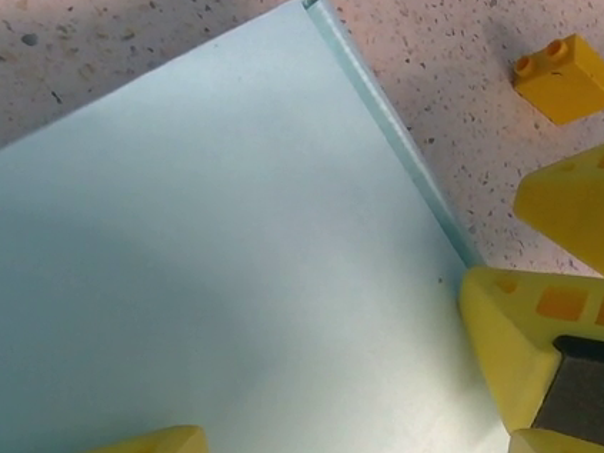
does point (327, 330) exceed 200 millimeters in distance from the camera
no
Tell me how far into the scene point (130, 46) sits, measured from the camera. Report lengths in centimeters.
15.5 centimeters
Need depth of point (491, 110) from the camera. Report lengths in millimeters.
242 millimeters
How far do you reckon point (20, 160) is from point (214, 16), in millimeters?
96 millimeters
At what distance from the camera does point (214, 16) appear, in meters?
0.172 meters
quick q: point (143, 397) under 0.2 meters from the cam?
yes
